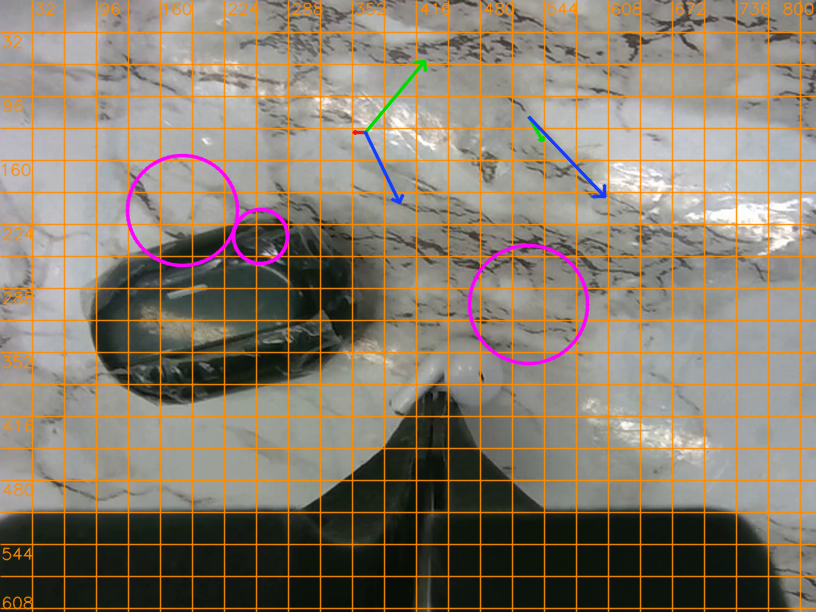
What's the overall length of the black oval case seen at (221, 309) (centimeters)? 6.4
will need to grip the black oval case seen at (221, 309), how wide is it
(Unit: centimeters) 3.7
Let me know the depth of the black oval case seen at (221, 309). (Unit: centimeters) 12.6
